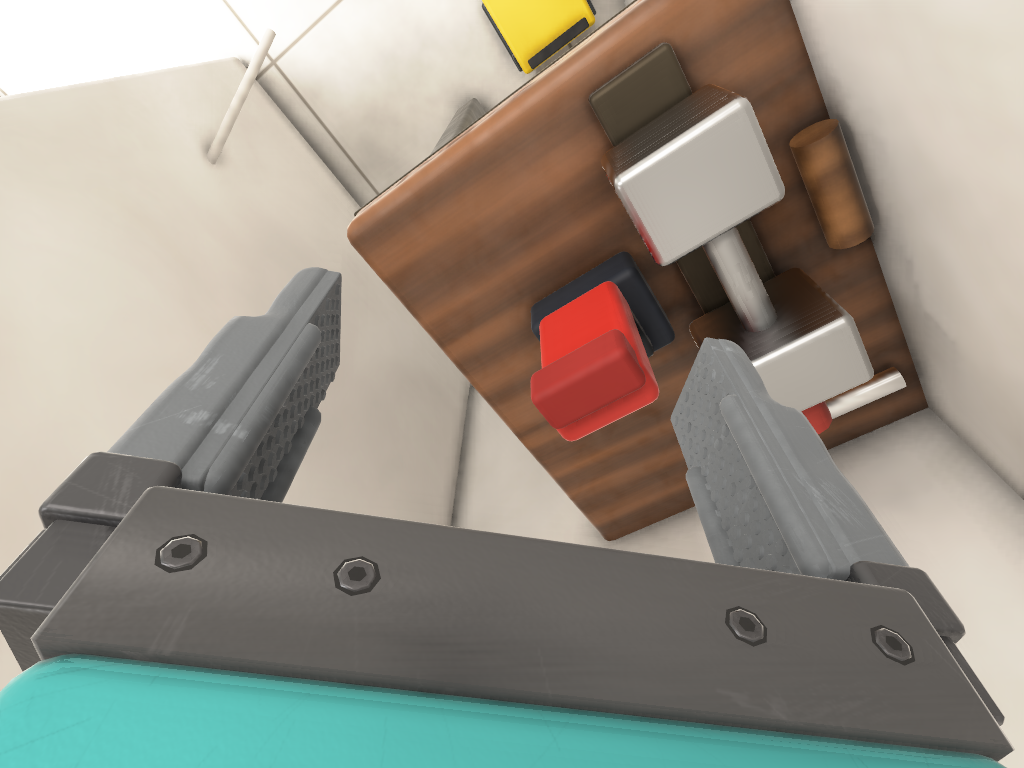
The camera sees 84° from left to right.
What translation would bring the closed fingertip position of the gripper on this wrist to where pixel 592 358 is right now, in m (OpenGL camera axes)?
(0.047, 0.006, -0.187)

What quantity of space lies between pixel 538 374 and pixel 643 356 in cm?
7.0

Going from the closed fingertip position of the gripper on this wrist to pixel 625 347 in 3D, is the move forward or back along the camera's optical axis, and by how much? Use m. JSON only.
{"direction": "forward", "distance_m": 0.181}

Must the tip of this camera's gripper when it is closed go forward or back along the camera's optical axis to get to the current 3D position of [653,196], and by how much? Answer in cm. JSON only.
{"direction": "forward", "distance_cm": 24.1}

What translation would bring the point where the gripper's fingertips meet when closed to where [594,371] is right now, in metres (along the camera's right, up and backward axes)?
(0.047, -0.002, -0.184)

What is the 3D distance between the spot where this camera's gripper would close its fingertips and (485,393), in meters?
0.460

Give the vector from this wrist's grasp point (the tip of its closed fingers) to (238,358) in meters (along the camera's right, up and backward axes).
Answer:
(-0.051, -0.004, 0.051)

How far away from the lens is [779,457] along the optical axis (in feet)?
0.360

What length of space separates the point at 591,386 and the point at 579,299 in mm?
131

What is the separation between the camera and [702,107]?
15.40 inches

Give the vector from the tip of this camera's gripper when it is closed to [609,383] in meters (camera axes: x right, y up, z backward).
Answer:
(0.057, -0.009, -0.188)

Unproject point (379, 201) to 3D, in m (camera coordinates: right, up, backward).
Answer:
(-0.119, 0.164, -0.510)

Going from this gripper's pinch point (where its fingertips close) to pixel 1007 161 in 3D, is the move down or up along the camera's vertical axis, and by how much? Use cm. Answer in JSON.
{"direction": "up", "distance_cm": 10.2}

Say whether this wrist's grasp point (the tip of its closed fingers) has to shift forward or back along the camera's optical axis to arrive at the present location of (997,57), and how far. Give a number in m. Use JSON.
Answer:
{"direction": "forward", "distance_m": 0.098}

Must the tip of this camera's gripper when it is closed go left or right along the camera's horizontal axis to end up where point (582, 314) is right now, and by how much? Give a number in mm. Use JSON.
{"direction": "right", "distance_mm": 52}

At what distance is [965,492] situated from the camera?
0.530 meters

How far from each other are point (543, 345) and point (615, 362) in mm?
108

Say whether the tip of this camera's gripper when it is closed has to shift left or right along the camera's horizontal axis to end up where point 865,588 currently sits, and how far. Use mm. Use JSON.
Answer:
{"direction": "right", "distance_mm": 43}

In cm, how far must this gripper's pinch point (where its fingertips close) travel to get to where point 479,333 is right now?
42.0

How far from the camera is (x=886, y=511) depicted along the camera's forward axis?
56.0 cm
